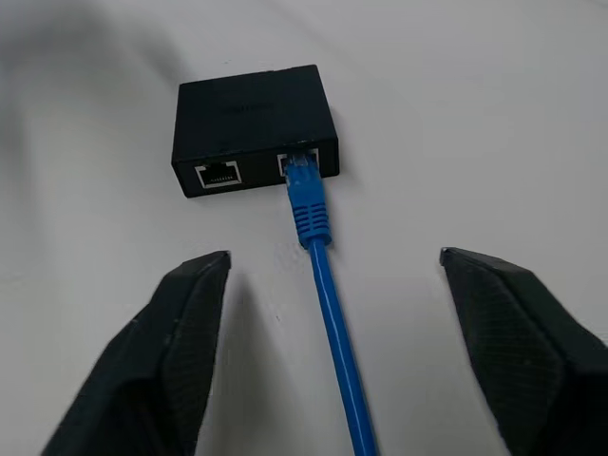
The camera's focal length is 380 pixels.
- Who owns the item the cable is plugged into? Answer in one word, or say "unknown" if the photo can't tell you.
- Unknown
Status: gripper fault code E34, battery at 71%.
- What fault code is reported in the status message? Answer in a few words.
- Fault code E34
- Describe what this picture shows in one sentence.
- A blue network cable is plugged into one of two ports on a small black box lying on a pale surface, with two dark gripper fingers in the foreground.
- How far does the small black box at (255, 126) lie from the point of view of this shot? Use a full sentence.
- The range from the camera to the small black box at (255, 126) is 13.3 cm.
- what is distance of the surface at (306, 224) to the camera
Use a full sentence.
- The range from the camera to the surface at (306, 224) is 11.8 cm.
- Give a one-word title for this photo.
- Connection
